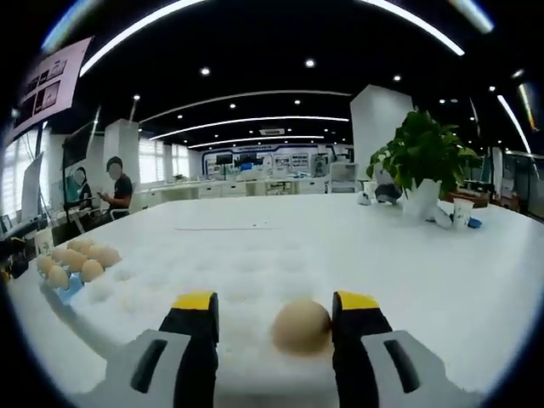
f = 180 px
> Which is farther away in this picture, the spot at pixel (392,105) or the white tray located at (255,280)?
the spot at pixel (392,105)
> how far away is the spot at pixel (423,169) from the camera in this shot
approximately 37.0 cm
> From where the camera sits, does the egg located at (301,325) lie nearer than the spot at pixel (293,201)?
yes
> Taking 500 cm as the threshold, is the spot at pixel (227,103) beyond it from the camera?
no
